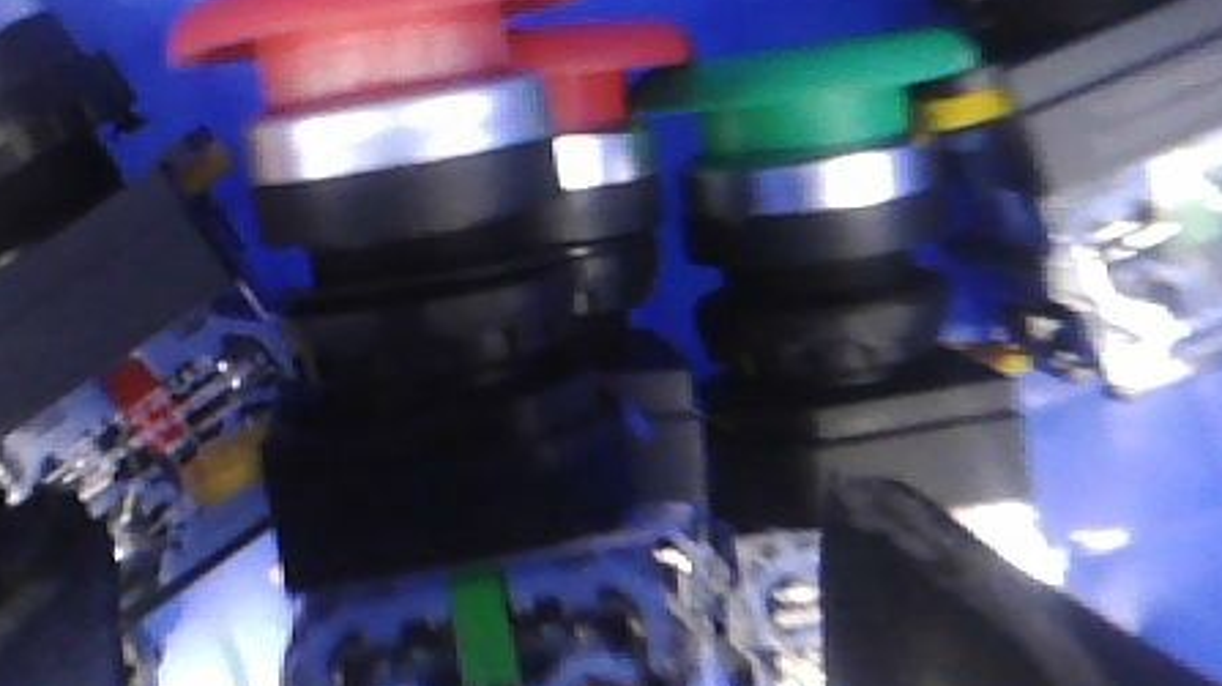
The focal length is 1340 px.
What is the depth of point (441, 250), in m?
0.12
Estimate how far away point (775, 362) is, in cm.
14.9
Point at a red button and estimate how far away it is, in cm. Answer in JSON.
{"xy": [356, 28], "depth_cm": 11.1}
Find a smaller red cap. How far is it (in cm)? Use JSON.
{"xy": [586, 58], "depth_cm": 13.7}
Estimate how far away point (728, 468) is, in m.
0.15
